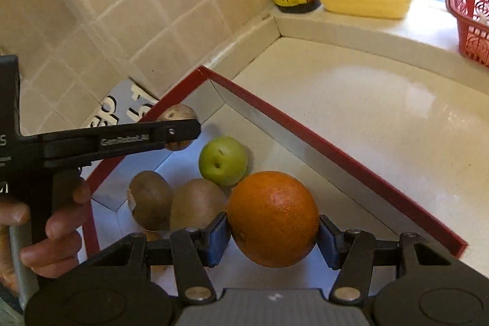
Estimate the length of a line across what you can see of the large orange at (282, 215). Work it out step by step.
Real span ≈ 4.5 cm
Opposite edges: (231, 231), (316, 206)
Apparent span = √((316 - 231)² + (231 - 206)²) = 89 px
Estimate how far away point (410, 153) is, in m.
0.23
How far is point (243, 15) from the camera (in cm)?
36.6
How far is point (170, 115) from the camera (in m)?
0.22
